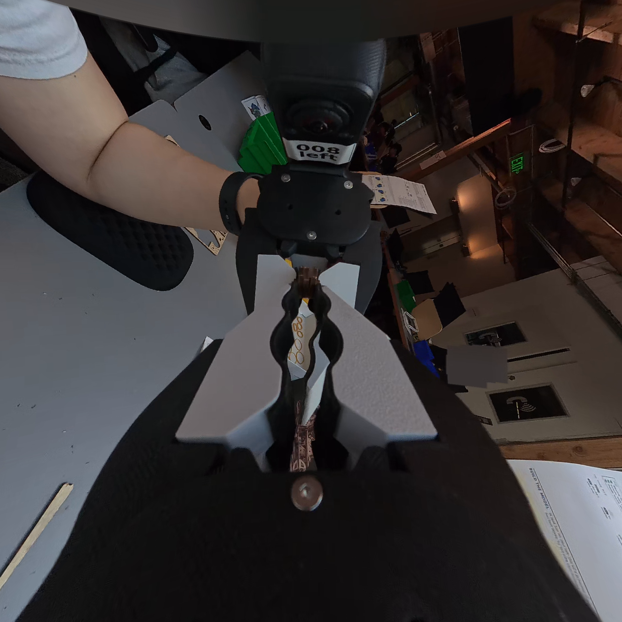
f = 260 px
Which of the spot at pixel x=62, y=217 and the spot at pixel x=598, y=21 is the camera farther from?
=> The spot at pixel x=598, y=21
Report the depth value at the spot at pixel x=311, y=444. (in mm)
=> Roughly 413 millimetres
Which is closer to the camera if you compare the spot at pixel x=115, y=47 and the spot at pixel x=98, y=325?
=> The spot at pixel x=98, y=325
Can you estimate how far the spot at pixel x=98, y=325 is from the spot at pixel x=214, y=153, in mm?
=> Roughly 500 millimetres
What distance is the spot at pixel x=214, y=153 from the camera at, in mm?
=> Roughly 613 millimetres
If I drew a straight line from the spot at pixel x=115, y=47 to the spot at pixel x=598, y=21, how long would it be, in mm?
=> Roughly 4472 millimetres
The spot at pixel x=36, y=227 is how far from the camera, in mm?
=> Roughly 277 millimetres
